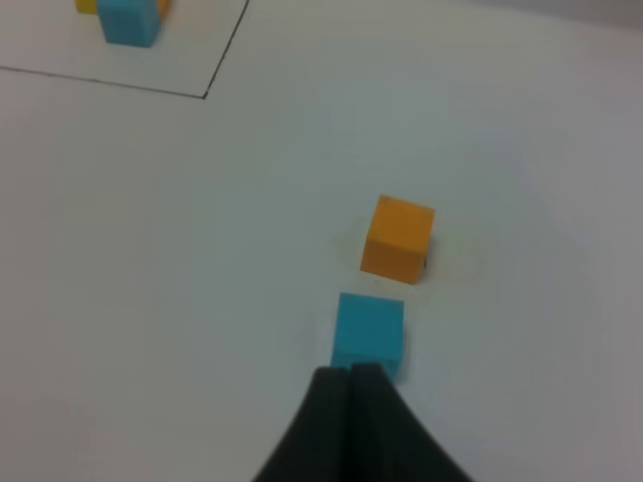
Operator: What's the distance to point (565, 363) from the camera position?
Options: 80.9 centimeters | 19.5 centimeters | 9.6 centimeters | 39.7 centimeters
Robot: 39.7 centimeters
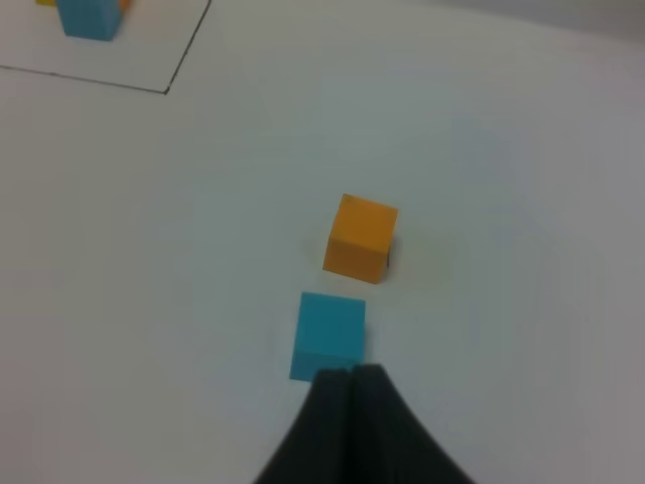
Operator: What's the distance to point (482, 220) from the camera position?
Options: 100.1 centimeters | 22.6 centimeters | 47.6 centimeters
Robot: 47.6 centimeters
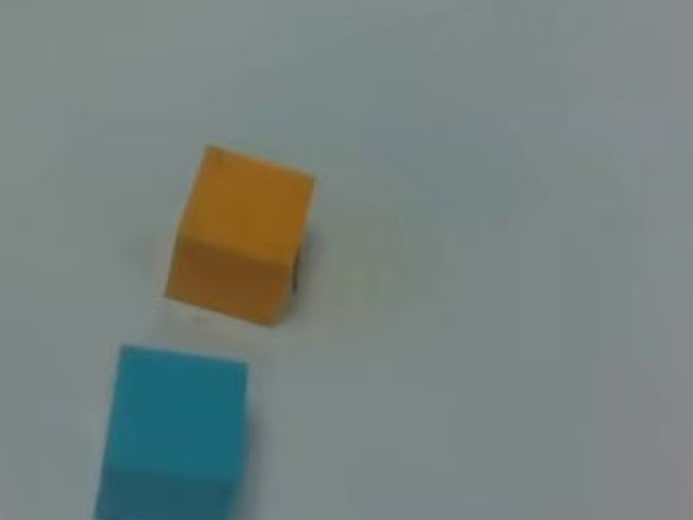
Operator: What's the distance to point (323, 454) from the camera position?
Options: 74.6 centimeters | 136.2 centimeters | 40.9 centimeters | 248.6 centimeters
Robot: 40.9 centimeters
